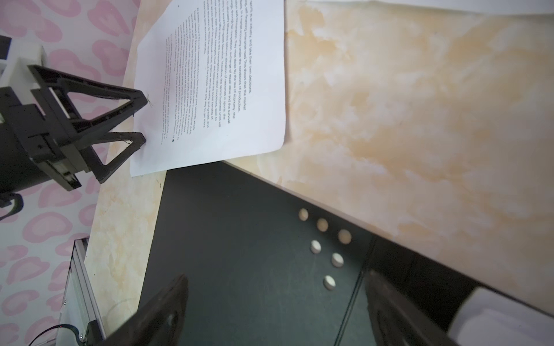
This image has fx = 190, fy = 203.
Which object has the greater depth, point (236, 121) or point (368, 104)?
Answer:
Point (236, 121) is the more distant one.
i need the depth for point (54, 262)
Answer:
I'd estimate 0.458 m.
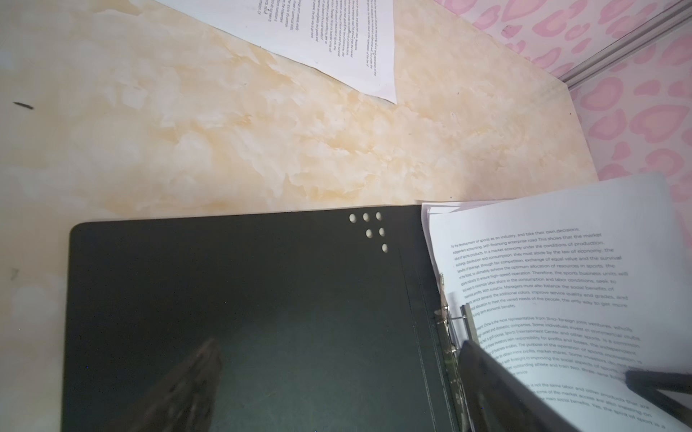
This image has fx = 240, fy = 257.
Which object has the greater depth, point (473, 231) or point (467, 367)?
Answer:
Point (473, 231) is the more distant one.
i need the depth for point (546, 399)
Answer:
I'd estimate 0.234 m.
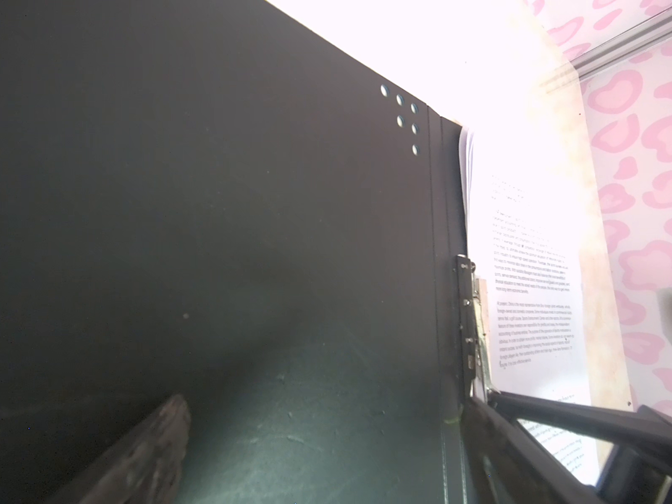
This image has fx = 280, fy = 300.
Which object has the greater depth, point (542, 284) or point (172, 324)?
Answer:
Point (542, 284) is the more distant one.
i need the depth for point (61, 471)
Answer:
I'd estimate 0.074 m.
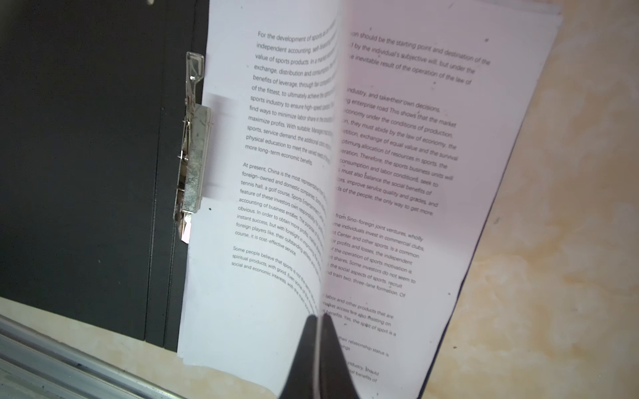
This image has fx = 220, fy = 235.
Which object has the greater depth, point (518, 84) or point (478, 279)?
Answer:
Point (478, 279) is the more distant one.
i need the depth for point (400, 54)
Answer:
I'd estimate 0.148 m.
